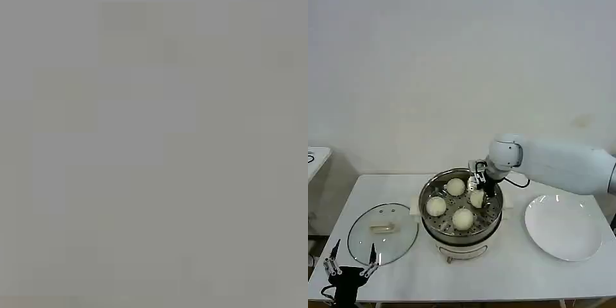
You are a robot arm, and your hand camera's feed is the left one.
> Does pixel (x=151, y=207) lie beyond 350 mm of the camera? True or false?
True.
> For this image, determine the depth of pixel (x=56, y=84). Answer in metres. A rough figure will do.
Roughly 0.72 m.
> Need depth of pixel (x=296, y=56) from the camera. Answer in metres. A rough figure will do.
Roughly 0.68 m.
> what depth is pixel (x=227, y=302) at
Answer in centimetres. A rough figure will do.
Roughly 74 cm.
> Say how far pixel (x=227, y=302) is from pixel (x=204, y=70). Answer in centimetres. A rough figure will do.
Roughly 26 cm.
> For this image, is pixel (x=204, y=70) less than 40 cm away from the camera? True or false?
False.
